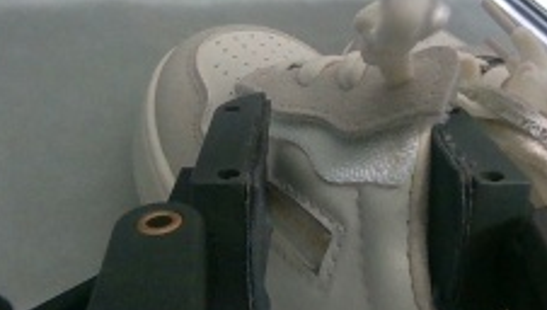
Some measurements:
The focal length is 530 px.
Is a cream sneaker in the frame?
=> yes
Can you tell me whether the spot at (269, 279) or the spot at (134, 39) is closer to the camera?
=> spot at (269, 279)
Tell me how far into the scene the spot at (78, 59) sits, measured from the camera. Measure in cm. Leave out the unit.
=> 20.5
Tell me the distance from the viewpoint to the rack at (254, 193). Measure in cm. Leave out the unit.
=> not in view
